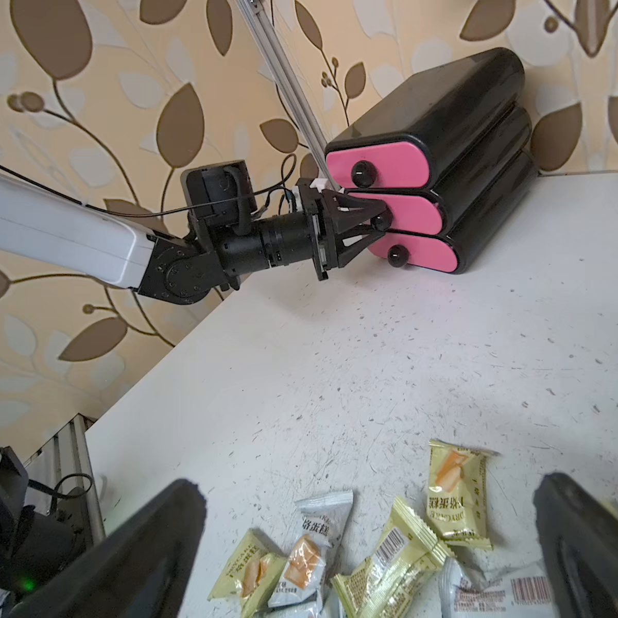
**Is the yellow packet at (455,494) more than 4 inches wide, edge to edge? (yes/no)**
no

**Please tell me the depth of the yellow packet at (455,494) as seen from the camera. Answer in inches. Tell me briefly.**
Estimated at 10.2 inches.

